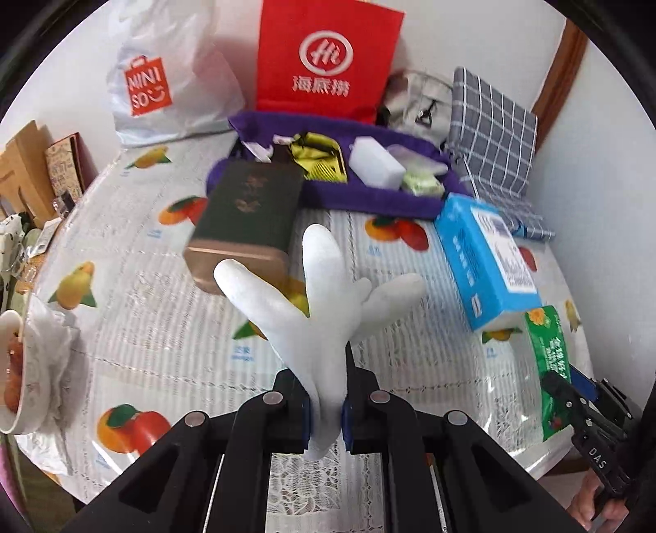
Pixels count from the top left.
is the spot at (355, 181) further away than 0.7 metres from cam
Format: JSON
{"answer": false}

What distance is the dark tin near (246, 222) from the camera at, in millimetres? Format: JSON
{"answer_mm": 177}

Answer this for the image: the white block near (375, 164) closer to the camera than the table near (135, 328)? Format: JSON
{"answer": false}

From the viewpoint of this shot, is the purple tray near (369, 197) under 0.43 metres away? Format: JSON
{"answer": true}

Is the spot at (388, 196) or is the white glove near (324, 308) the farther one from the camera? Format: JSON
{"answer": "spot at (388, 196)"}

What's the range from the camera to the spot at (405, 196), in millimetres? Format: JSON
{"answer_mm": 275}

